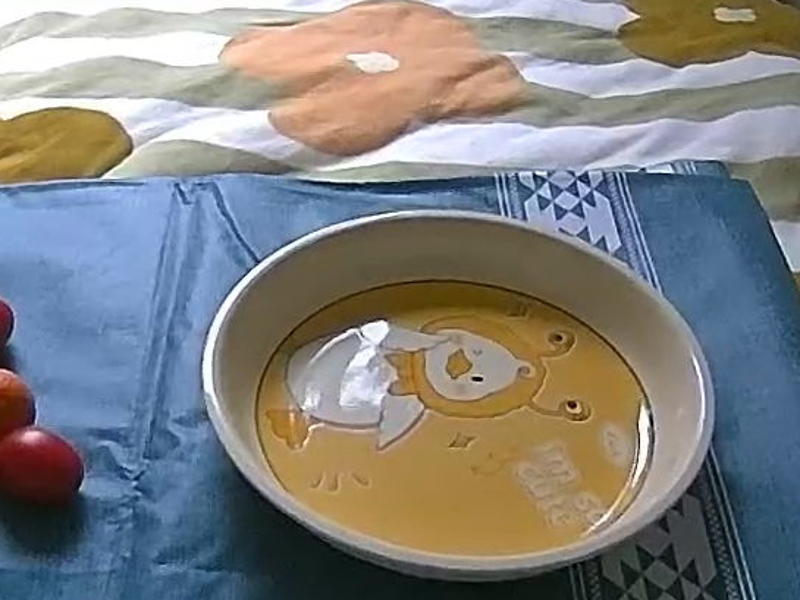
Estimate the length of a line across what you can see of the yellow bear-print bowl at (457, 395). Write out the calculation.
Actual span ≈ 19.9 cm
Opposite edges: (206, 396), (712, 396)
Span in the image = 712 - 206 = 506 px
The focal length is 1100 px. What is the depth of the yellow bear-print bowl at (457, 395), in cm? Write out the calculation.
Distance = focal length · actual span / span in the image = 1100 · 19.9 / 506 = 43.3 cm
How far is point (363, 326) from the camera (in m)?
0.48
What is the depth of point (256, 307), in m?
0.46
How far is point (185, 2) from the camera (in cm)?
112.9
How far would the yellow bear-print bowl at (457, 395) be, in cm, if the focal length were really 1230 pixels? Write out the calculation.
Distance = focal length · actual span / span in the image = 1230 · 19.9 / 506 = 48.4 cm
